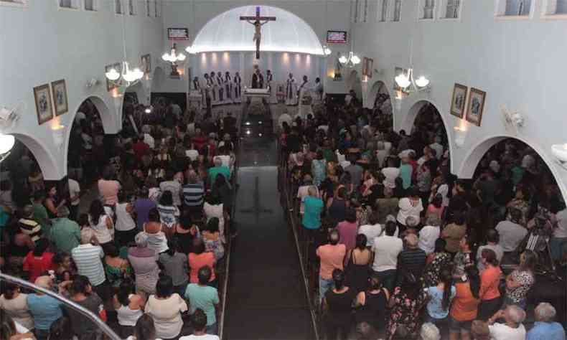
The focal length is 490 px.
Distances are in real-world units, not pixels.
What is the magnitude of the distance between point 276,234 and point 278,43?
15702 millimetres

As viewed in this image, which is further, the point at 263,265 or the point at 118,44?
the point at 118,44

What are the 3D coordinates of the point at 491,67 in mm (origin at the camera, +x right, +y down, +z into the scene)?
(3527, -1748, 8266)

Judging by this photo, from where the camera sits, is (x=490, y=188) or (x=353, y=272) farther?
(x=490, y=188)

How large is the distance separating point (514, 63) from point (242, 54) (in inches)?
680

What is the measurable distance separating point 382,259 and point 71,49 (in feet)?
22.8

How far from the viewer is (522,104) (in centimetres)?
728

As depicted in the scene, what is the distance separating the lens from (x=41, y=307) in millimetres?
4926

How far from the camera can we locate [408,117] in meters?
12.7

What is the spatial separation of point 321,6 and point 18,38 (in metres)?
13.6

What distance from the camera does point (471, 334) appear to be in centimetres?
485

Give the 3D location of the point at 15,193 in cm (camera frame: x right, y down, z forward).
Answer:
(-437, 38, 794)

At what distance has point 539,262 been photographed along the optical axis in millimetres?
7297

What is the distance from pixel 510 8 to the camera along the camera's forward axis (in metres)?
7.91

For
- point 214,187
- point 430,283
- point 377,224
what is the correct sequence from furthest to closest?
point 214,187 > point 377,224 > point 430,283

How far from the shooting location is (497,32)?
809 centimetres

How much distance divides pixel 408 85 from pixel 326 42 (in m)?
8.25

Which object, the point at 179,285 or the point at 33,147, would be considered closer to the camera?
the point at 179,285

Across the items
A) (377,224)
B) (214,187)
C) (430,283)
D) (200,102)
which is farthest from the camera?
(200,102)

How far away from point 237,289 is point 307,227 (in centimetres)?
147

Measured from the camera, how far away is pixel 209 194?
24.3ft

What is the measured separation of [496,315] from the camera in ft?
16.7

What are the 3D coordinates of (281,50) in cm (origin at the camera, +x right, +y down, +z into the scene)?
(-9, -572, 2331)
